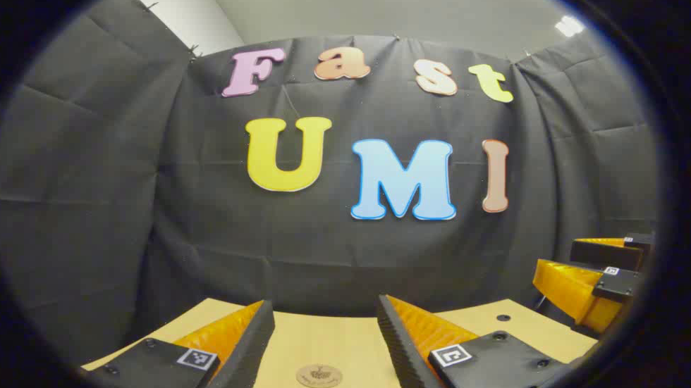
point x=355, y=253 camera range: 85.9 centimeters
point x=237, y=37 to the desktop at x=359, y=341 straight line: 269.9 centimeters
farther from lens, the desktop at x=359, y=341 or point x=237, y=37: point x=237, y=37
